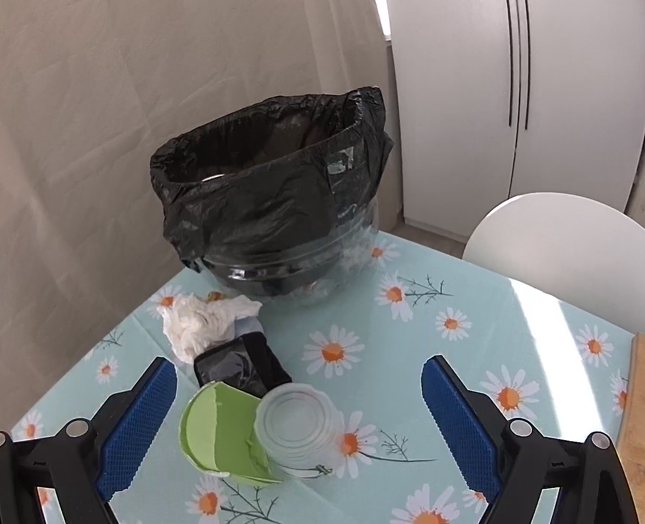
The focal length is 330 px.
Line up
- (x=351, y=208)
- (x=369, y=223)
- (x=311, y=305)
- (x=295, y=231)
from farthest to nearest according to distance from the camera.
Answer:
(x=311, y=305) > (x=369, y=223) > (x=351, y=208) > (x=295, y=231)

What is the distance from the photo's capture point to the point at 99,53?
1.261ft

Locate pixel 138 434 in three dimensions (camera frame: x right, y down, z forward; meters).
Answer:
(-0.052, 0.050, 0.073)

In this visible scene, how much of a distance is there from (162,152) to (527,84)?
1.118m

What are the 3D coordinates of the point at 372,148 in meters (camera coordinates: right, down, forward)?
(0.046, -0.101, 0.277)

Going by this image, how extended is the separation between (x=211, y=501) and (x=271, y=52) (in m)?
0.853

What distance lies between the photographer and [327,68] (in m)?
0.831

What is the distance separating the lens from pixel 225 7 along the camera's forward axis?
53.2 centimetres

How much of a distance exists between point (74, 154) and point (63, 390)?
388 mm

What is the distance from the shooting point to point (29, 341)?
423 mm

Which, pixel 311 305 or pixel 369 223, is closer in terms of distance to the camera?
pixel 369 223

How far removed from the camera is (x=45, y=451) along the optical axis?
47 millimetres

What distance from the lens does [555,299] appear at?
31.3cm

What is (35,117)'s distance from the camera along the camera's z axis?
337 mm

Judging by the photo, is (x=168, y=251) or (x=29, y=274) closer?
(x=29, y=274)

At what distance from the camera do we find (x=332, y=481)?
22.4 cm

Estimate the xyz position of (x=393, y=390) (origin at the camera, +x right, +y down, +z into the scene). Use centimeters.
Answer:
(6.7, 11.7, 27.9)

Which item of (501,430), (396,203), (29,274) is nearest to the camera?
(501,430)

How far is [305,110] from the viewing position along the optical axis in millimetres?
400

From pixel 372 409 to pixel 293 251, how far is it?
0.157 meters

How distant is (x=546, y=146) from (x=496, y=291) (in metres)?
0.941

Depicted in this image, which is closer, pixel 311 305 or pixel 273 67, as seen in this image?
pixel 311 305

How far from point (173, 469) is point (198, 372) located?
0.346 feet
